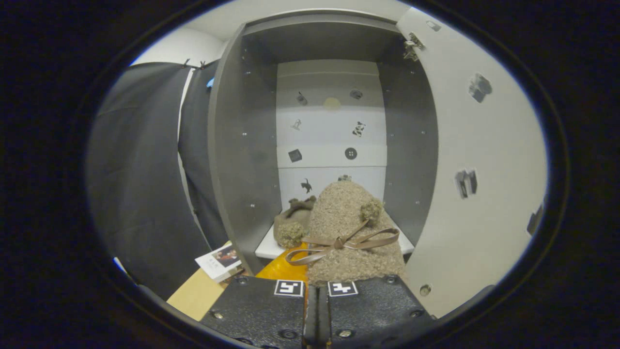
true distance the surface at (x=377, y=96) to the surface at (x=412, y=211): 40.5 cm
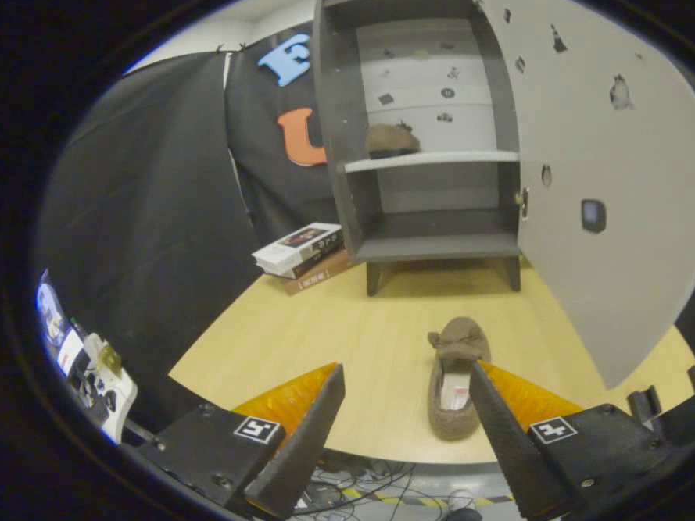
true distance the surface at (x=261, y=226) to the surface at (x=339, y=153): 77.3 cm
